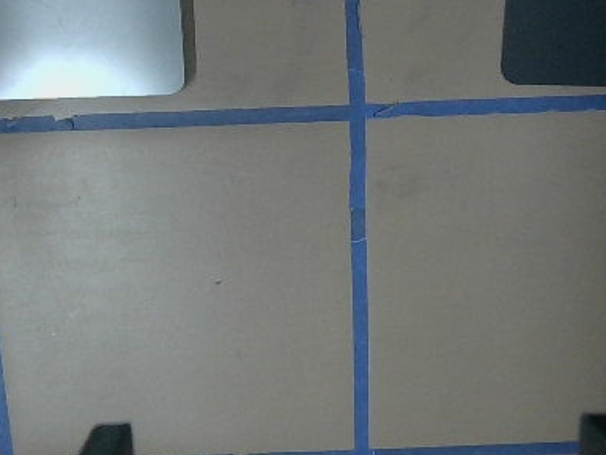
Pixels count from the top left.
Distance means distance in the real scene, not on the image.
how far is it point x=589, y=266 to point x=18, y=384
15.4 in
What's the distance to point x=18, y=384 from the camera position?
19.9 in
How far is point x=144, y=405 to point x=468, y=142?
11.1 in
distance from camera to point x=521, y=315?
19.6 in
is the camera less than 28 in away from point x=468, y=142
Yes
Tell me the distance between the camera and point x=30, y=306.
19.3 in
